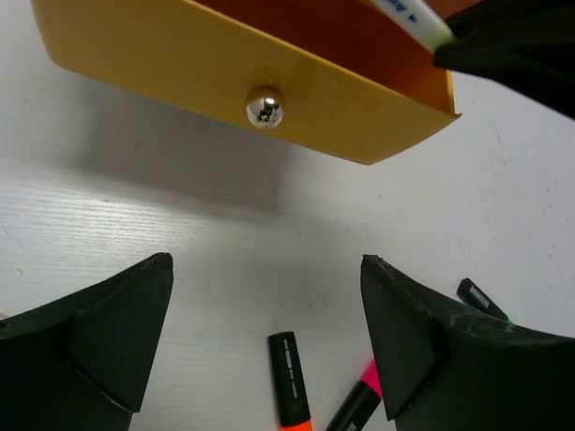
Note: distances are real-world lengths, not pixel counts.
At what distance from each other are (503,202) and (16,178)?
0.566 meters

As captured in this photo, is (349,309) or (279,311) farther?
(349,309)

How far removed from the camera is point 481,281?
46.5 cm

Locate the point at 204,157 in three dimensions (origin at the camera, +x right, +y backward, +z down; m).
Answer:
(-0.074, -0.327, -0.051)

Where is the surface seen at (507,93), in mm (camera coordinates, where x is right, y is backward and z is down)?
(354, -597, -196)

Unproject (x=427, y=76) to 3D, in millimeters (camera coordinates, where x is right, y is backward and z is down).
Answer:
(92, -245, -92)

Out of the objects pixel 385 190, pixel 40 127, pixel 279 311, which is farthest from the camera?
pixel 385 190

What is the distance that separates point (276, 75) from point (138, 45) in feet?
0.222

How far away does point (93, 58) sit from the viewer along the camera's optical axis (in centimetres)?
18.3

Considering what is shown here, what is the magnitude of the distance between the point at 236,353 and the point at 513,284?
15.56 inches

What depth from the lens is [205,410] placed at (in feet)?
0.921

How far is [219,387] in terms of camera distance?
29.0 cm

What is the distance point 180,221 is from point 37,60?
165mm

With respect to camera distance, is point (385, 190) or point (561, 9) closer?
point (561, 9)

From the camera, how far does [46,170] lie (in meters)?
0.265

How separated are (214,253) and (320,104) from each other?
0.532ft

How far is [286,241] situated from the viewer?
1.139ft

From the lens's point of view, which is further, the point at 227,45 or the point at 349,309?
the point at 349,309

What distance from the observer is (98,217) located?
27.5cm

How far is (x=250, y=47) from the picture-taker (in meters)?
0.170

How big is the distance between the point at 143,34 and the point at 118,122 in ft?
0.495

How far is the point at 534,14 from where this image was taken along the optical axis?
0.500 feet

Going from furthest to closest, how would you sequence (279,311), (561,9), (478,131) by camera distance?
(478,131) > (279,311) > (561,9)
